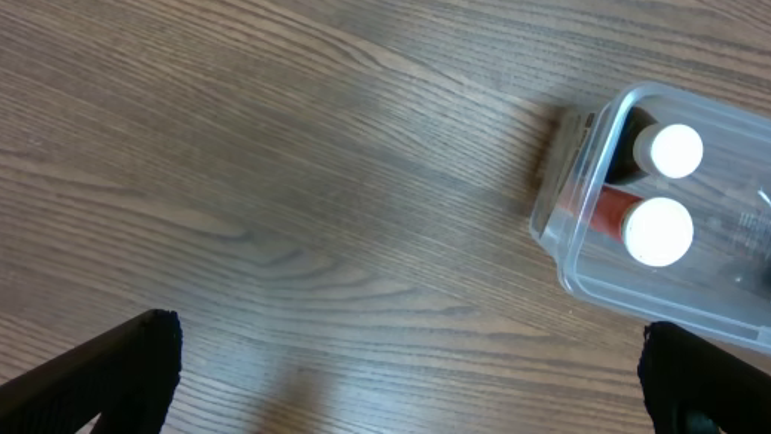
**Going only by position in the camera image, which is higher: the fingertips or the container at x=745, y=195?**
the container at x=745, y=195

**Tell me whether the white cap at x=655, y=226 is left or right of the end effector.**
right

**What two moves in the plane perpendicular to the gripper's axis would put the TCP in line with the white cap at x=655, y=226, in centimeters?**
12.1 centimeters right, 5.7 centimeters down

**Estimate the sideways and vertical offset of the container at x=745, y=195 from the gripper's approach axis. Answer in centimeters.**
27.3 centimeters right, 11.9 centimeters down

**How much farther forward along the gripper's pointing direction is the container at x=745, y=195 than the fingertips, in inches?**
10.6 inches

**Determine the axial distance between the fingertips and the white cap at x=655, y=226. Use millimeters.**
128 millimeters

